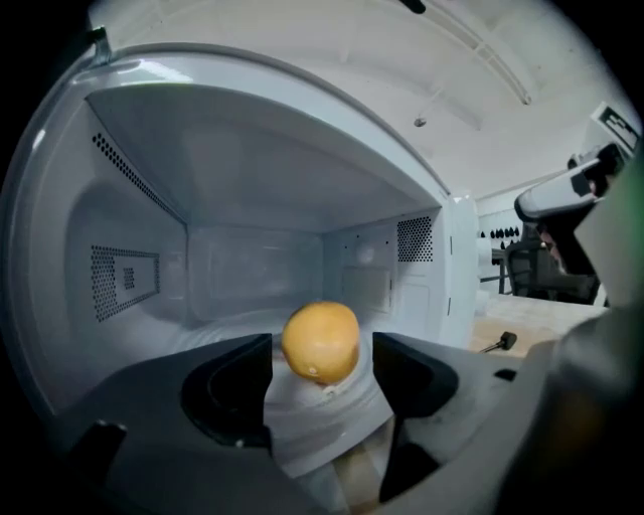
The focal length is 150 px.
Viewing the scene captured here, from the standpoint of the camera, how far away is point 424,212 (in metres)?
0.186

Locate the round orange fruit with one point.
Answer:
[319,341]
